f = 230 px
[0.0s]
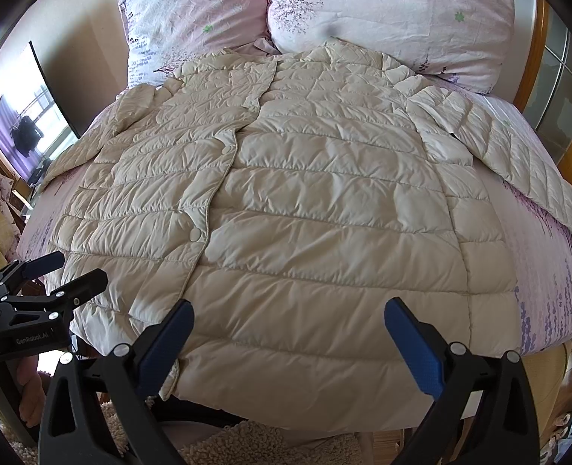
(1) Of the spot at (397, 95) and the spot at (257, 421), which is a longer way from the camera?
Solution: the spot at (397, 95)
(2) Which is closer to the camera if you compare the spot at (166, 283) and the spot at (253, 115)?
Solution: the spot at (166, 283)
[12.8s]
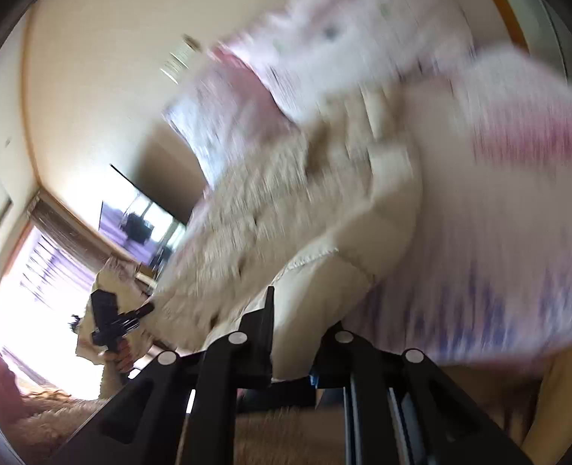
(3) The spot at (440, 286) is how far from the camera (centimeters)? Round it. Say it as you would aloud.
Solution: sixteen centimetres
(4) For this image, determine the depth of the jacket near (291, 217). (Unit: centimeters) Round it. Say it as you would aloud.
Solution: thirty-three centimetres
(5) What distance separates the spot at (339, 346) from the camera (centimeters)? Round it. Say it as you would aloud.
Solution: seven centimetres
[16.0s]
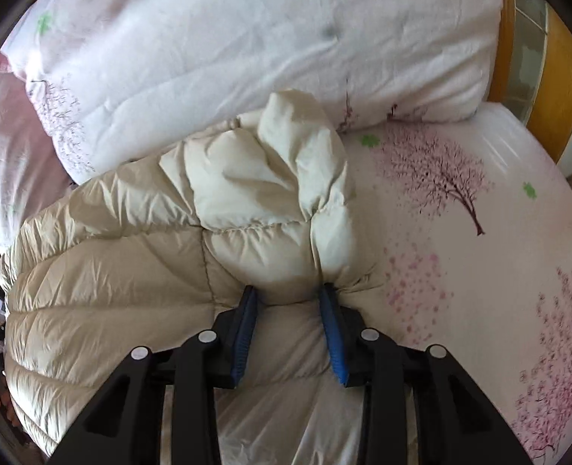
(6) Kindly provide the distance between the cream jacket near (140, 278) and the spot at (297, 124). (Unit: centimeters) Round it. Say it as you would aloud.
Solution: thirteen centimetres
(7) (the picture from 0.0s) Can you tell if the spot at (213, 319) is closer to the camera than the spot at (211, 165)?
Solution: yes
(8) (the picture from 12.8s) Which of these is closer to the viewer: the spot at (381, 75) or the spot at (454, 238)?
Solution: the spot at (454, 238)
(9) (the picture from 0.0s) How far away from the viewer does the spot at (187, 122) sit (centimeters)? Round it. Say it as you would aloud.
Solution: twenty-six centimetres
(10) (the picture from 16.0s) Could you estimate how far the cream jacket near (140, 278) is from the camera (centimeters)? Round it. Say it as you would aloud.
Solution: twelve centimetres
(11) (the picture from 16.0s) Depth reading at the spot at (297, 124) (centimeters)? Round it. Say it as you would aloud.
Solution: ten centimetres
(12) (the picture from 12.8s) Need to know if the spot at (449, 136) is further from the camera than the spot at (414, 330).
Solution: yes
